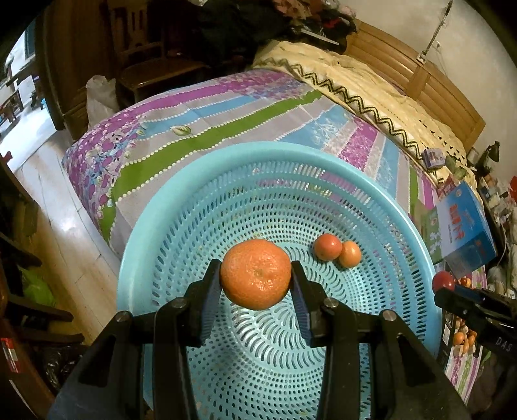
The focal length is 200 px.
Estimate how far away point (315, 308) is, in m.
0.076
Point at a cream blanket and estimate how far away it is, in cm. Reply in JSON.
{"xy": [342, 78], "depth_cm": 65.3}
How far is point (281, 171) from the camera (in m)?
0.246
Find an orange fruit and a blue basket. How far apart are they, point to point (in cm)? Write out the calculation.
Orange fruit: at (255, 268), depth ~ 9.8 cm
Blue basket: at (286, 194), depth ~ 27.1 cm
Difference in the image plane ~ 6.9 cm
Depth difference = 27.1 - 9.8 = 17.3 cm
Distance = sqrt(difference in the image plane**2 + depth difference**2) = sqrt(6.9**2 + 17.3**2) = 18.6 cm
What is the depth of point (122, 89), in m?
0.715
